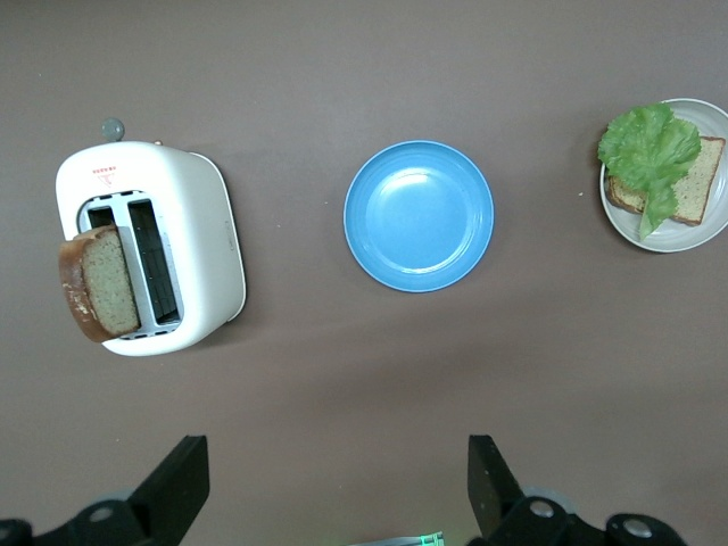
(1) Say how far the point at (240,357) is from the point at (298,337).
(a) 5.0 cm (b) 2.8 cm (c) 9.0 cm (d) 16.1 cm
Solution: (c)
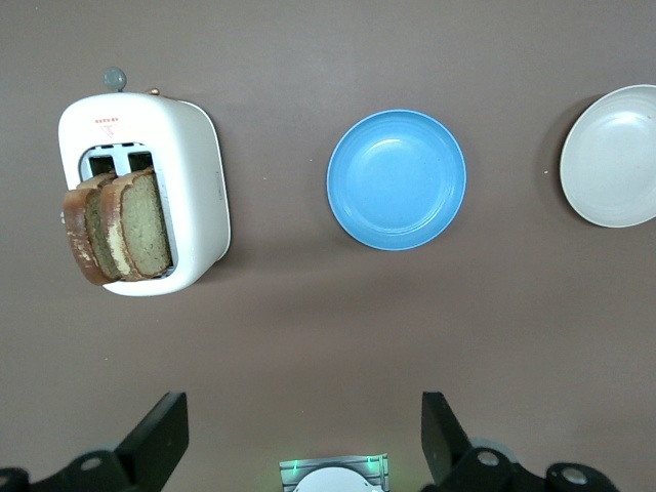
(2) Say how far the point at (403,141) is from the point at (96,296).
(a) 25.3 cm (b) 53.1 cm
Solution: (b)
